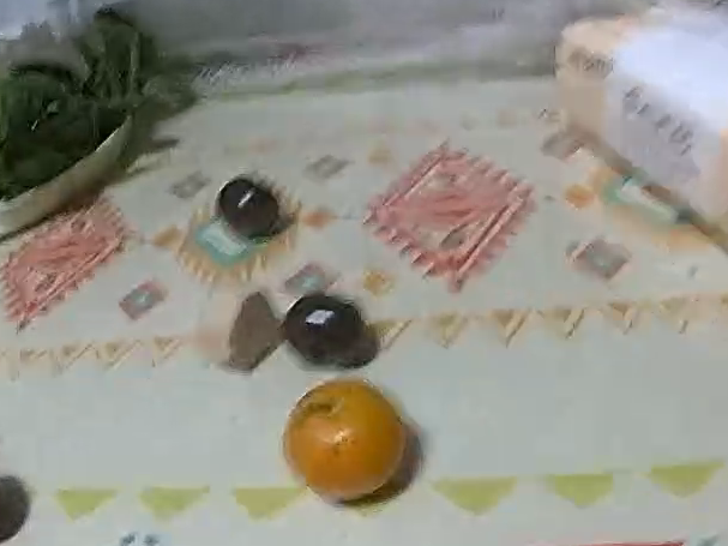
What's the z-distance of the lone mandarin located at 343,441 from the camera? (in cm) Around 19.1 centimetres.
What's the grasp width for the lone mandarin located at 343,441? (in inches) Best guess: 1.3 inches.
